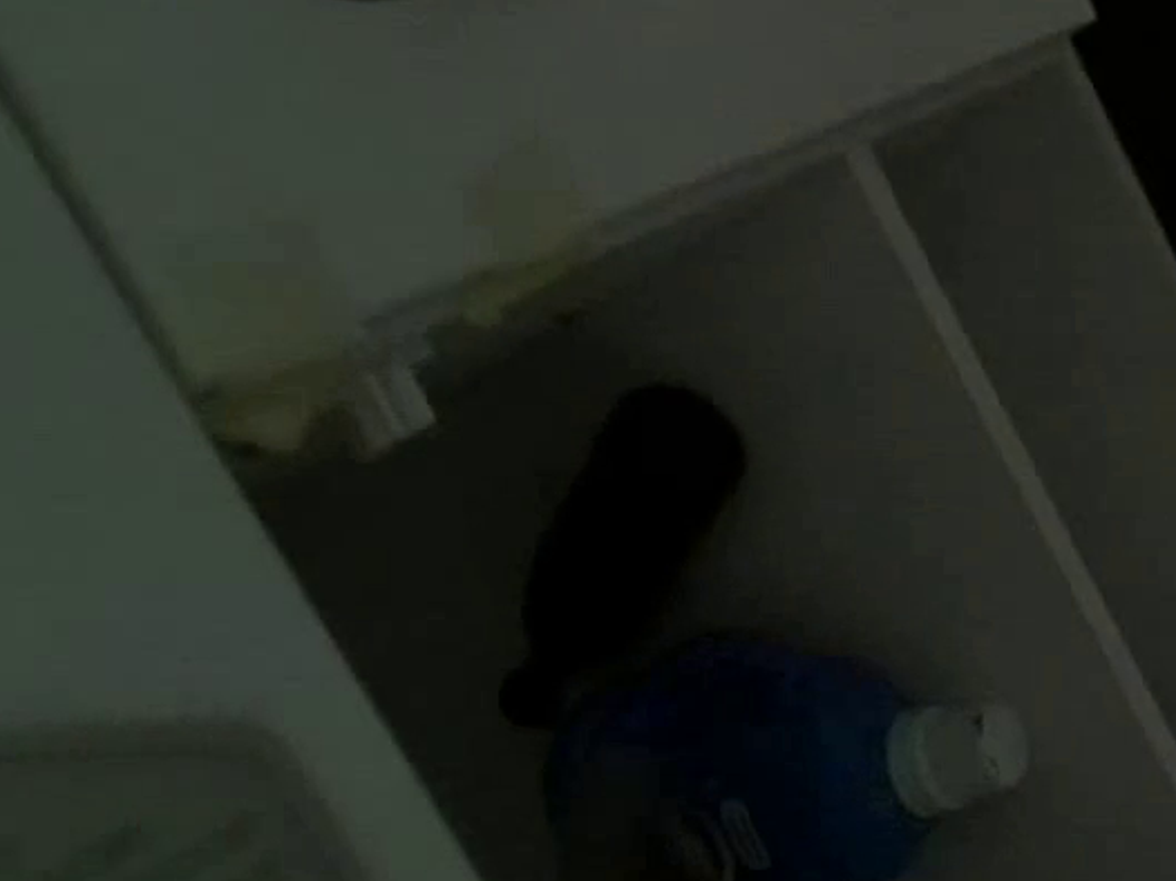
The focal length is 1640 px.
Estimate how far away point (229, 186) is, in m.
0.211
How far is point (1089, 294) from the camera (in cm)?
44.6
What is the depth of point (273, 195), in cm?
21.7
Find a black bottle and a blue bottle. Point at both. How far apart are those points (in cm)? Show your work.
Black bottle: pixel (627, 531), depth ≈ 40.8 cm
Blue bottle: pixel (799, 781), depth ≈ 38.7 cm
Gap across the image ≈ 7.4 cm
Depth gap = 40.8 - 38.7 = 2.1 cm
Total distance = √(gap across the image² + depth gap²) = √(7.4² + 2.1²) = 7.7 cm
